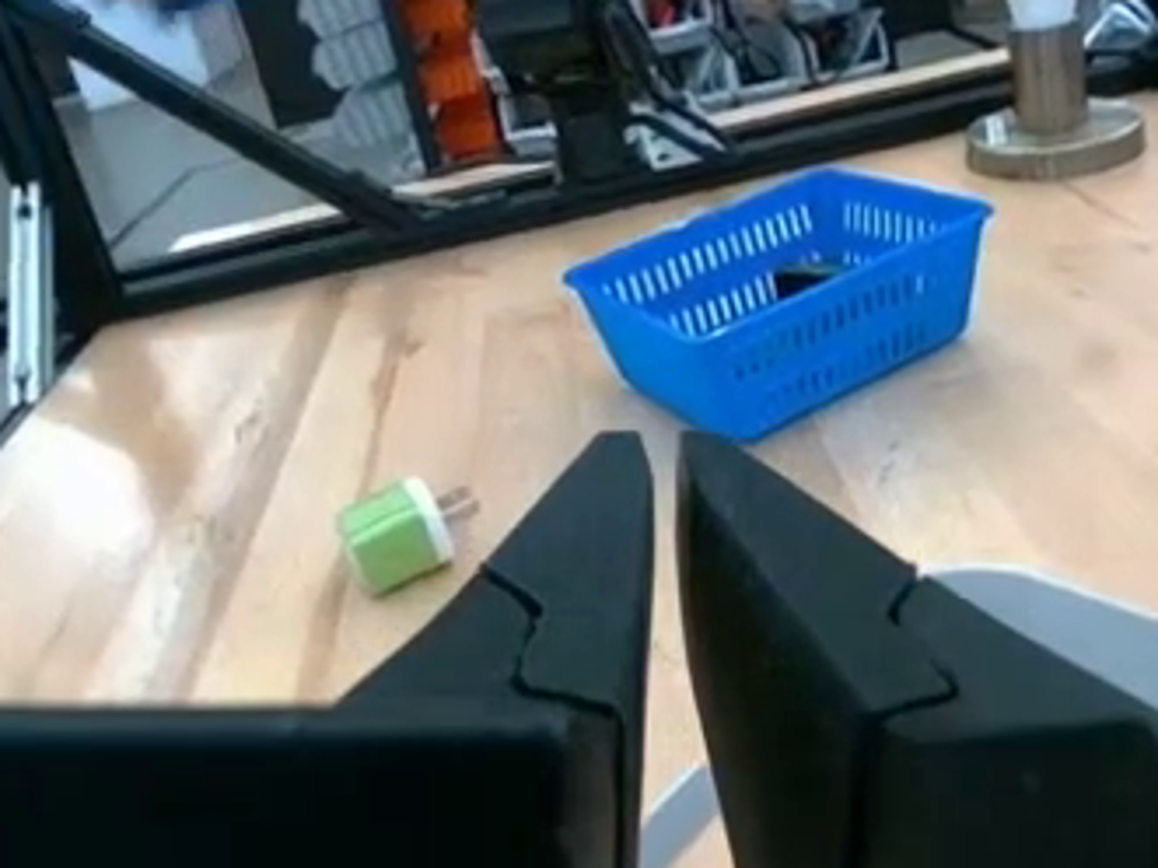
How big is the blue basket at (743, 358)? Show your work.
Actual size ≈ 16.3 cm
Edges: (619, 371), (984, 221)
Size in pixels = √((984 − 619)² + (371 − 221)²) = 395 px
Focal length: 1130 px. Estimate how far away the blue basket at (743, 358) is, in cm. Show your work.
Distance = focal length × actual size / size in pixels = 1130 × 16.3 / 395 = 46.6 cm
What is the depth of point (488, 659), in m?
0.062
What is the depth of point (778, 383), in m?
0.441
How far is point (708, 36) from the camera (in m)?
2.233
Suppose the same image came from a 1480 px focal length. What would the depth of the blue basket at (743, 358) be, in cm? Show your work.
Distance = focal length × actual size / size in pixels = 1480 × 16.3 / 395 = 61.1 cm
